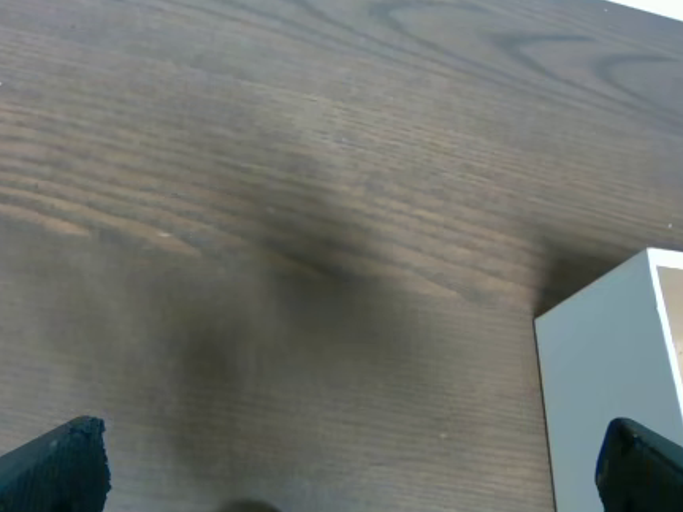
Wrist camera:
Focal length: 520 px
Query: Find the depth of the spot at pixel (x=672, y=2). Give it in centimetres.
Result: About 50.1 cm
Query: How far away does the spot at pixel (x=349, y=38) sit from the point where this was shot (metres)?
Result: About 0.406 m
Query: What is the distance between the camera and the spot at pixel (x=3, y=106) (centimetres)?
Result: About 31.6 cm
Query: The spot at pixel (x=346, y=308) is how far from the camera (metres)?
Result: About 0.304 m
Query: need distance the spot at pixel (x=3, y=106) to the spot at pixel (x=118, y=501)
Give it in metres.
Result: About 0.243 m
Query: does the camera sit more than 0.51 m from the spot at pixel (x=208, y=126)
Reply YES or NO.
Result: NO
